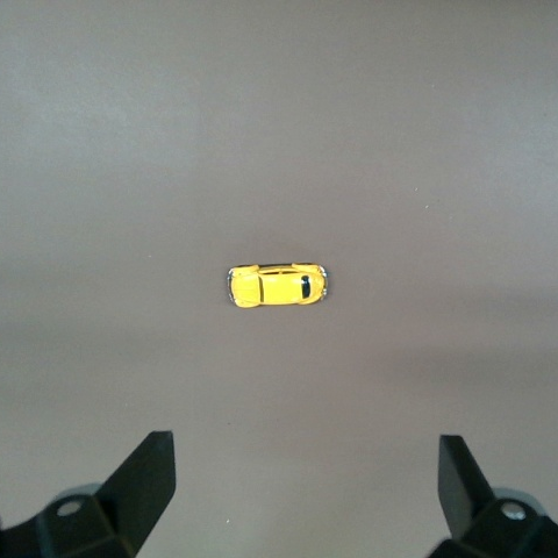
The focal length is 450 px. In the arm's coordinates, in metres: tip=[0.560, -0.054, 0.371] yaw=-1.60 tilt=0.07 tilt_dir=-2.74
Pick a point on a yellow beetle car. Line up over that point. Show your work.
Yellow beetle car: at (279, 284)
Spot straight below the gripper: (318, 278)
Gap right in the picture ≈ -0.043 m
Gap up in the picture ≈ -0.003 m
Picture right, in the arm's axes = (cos(yaw), sin(yaw)) = (cos(-1.60), sin(-1.60)) = (-0.029, -1.000)
Picture up, in the arm's axes = (-sin(yaw), cos(yaw)) = (1.000, -0.029)
Move = gap right × picture right + gap up × picture up = -0.043 × (-0.029, -1.000) + (-0.003) × (1.000, -0.029) = (-0.002, 0.043) m
New position = tip + move = (0.560, -0.054) + (-0.002, 0.043) = (0.558, -0.011) m
Length of the move = √((-0.002)² + 0.043²) = 0.043 m
Lined up before moving (within 0.02 m)? 0.043 ≥ 0.02, so no
